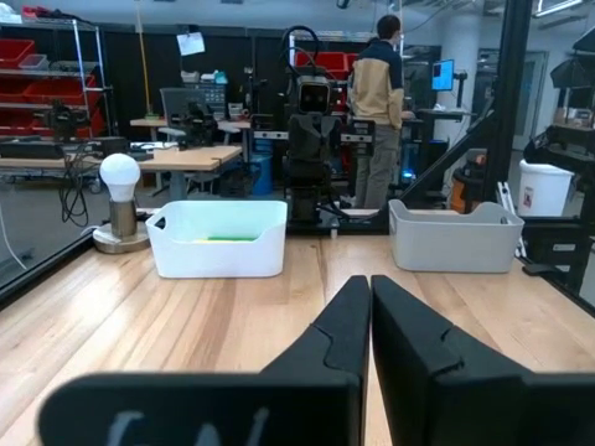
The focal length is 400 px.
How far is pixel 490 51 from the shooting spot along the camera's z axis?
406.3 cm

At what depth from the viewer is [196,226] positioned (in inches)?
27.09

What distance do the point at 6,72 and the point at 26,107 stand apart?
0.40 m

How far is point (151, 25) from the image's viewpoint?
14.227 ft

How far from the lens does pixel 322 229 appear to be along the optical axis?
762 millimetres

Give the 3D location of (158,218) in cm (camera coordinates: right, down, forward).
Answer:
(-20.4, -0.6, 61.4)

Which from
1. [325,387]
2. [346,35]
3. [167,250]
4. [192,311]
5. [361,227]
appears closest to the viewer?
[325,387]

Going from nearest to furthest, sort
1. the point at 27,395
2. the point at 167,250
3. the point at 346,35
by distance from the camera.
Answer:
1. the point at 27,395
2. the point at 167,250
3. the point at 346,35

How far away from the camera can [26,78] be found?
417.7cm

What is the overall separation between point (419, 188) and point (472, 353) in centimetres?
72.6

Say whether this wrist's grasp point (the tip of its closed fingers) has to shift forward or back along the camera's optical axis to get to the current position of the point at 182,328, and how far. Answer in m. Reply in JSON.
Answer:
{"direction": "forward", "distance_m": 0.355}

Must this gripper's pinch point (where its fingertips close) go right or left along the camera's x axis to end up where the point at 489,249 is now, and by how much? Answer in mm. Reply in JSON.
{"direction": "right", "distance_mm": 268}

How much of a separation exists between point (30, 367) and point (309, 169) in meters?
0.48

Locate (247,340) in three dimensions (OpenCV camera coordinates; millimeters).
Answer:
(-53, 127, 441)

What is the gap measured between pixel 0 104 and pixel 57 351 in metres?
4.60

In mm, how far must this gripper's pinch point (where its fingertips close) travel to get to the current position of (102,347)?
408

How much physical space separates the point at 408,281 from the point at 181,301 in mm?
311

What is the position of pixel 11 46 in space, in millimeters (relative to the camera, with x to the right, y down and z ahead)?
(-2745, -1707, 4147)

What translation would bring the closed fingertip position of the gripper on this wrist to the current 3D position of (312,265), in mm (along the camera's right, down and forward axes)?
(5, 47, 527)

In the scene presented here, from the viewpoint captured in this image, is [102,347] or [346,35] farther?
[346,35]

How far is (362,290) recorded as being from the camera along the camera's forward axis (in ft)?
0.30

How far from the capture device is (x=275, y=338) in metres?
0.44

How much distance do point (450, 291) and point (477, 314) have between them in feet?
0.20

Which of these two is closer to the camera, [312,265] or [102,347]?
[102,347]

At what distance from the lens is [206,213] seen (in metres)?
0.69

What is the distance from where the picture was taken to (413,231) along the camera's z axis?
1.897 feet

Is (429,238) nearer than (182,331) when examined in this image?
No
